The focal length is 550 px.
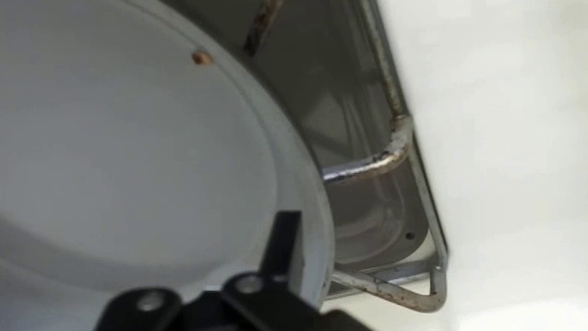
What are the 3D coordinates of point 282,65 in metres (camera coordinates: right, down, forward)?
(-0.005, -0.046, 0.256)

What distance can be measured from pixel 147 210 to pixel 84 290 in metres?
0.06

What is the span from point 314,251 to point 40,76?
121mm

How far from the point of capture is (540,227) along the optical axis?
0.28m

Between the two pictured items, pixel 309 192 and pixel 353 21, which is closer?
pixel 309 192

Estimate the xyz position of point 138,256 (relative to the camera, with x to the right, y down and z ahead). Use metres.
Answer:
(-0.076, 0.045, 0.279)

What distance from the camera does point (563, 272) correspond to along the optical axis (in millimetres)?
302

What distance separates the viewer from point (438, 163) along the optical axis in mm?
266

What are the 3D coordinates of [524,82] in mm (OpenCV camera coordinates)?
(101, -37, 235)

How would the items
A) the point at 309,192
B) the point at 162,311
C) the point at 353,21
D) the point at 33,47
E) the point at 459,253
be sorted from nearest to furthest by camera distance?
the point at 162,311 < the point at 309,192 < the point at 33,47 < the point at 353,21 < the point at 459,253

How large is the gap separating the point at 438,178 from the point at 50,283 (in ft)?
0.65

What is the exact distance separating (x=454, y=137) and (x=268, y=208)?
93 mm

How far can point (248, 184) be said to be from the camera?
237 millimetres

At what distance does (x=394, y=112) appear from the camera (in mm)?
248

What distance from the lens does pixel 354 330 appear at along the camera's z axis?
94 millimetres

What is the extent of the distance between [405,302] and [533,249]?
8.1 cm

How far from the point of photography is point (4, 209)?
0.26 metres

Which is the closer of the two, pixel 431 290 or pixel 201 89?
pixel 201 89

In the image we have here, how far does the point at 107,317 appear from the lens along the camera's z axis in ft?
0.36

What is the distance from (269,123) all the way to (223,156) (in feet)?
0.21

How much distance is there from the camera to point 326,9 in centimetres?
23.1

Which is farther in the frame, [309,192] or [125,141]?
[125,141]

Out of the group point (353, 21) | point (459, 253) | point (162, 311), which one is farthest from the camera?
point (459, 253)
